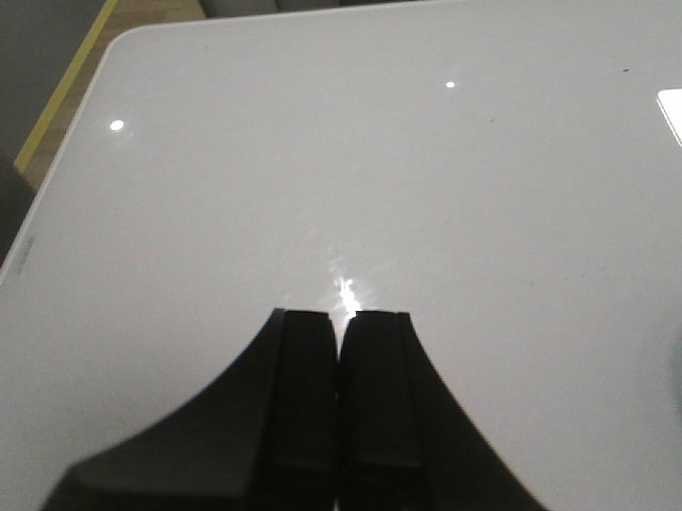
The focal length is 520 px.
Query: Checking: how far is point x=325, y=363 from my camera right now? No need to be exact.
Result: 0.10 m
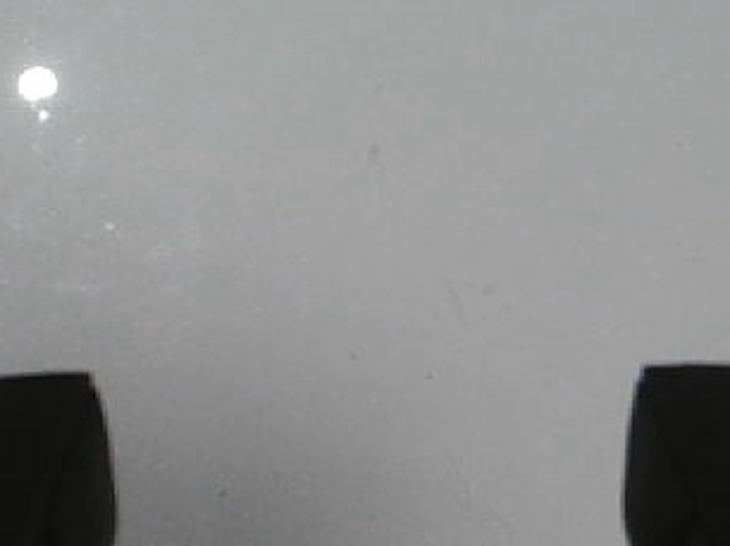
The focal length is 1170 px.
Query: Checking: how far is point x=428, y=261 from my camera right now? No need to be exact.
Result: 0.39 m
